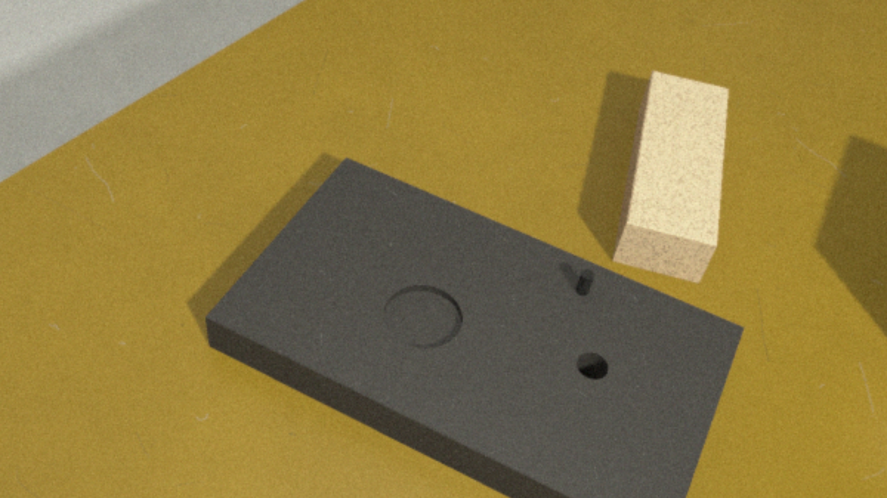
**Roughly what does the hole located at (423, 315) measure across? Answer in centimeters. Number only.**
3.4

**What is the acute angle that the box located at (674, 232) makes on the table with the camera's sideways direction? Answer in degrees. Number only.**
76

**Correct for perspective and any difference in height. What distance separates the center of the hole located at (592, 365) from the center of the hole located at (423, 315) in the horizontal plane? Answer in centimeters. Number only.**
7.5

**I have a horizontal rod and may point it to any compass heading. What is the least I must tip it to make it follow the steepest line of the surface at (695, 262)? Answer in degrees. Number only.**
90

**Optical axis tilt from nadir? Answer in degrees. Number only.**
42

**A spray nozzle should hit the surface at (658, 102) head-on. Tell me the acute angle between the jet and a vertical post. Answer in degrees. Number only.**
0

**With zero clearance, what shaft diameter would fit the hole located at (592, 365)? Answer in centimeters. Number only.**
1.4

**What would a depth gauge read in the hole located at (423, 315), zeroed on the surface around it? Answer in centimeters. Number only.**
0.4

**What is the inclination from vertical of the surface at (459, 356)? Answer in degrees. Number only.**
90

